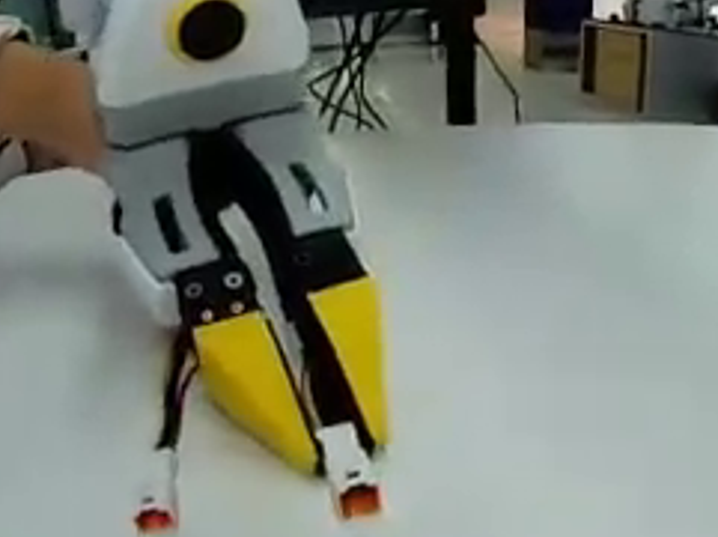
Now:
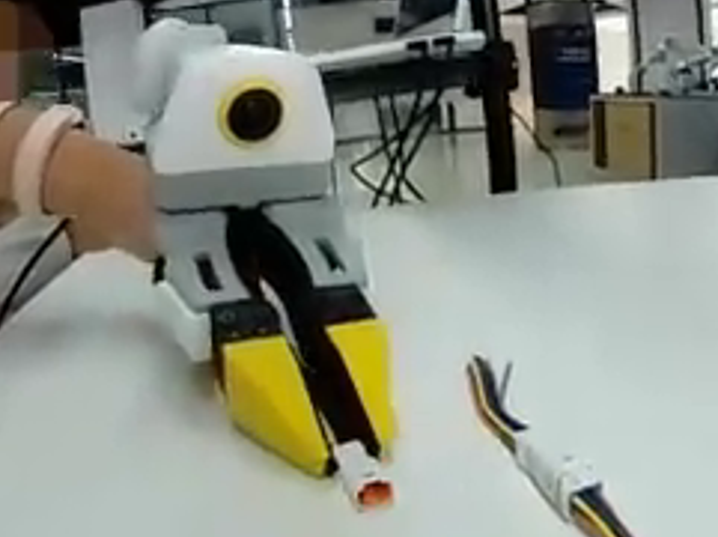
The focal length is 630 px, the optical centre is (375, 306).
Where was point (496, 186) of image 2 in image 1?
[455, 118]
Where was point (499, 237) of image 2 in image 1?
[431, 179]
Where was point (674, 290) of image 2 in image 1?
[603, 265]
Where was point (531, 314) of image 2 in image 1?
[433, 283]
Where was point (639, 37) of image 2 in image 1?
out of view
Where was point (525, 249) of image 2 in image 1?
[455, 196]
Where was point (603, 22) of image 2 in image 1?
out of view
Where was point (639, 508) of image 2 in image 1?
out of view
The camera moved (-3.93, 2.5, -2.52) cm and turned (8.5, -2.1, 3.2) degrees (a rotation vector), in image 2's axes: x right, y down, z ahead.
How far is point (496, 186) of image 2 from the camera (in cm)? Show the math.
Same point in image 1: (455, 118)
Lens distortion: too large to triangulate
Depth ≈ 76.5 cm
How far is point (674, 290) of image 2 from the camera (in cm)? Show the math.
Same point in image 1: (603, 265)
Lens distortion: too large to triangulate
Depth ≈ 30.6 cm
